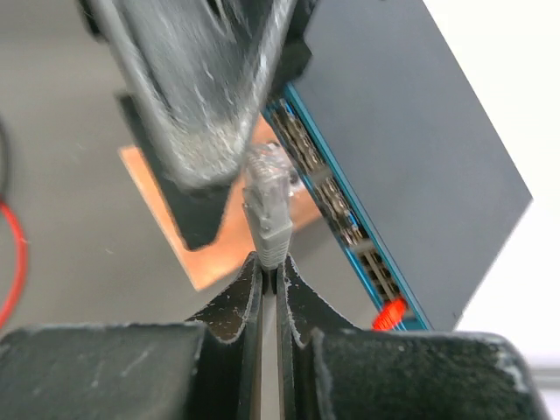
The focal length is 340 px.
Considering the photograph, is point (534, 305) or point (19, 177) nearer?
point (19, 177)

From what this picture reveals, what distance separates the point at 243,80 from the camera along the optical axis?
71mm

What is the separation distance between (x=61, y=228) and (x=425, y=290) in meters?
0.407

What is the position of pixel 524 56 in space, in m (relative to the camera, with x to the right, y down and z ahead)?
(0.348, -0.223, 0.482)

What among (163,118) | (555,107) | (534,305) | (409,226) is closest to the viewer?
(163,118)

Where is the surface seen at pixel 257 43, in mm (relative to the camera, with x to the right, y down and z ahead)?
(-5, -37, 74)

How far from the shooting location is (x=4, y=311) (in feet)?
1.162

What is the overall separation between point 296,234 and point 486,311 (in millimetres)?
410

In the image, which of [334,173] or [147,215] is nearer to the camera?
[334,173]

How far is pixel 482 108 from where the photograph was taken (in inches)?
16.87

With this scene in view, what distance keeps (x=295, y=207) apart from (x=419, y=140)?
312 mm

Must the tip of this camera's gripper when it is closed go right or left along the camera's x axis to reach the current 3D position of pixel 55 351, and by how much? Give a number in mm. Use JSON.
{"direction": "left", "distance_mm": 18}

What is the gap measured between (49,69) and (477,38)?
62.1 cm

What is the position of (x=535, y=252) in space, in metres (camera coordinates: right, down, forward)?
(0.426, 0.066, 0.566)

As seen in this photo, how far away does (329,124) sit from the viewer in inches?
10.59

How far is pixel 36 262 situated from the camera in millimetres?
385

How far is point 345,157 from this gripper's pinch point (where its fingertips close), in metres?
0.146

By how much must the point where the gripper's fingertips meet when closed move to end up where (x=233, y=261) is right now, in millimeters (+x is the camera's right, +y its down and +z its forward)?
(-66, 52, 364)

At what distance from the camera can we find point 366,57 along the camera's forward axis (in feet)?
1.061

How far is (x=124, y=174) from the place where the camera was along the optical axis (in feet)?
1.557

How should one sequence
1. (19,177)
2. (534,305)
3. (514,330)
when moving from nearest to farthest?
1. (19,177)
2. (534,305)
3. (514,330)

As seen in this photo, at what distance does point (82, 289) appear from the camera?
1.317ft

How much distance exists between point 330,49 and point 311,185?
12.3 cm

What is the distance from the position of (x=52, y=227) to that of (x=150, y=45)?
0.422 metres

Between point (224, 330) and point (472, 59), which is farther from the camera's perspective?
point (472, 59)

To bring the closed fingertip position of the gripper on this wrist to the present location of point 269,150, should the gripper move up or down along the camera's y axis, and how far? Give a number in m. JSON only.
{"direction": "up", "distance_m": 0.035}

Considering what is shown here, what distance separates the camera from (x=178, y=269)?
47.3 centimetres
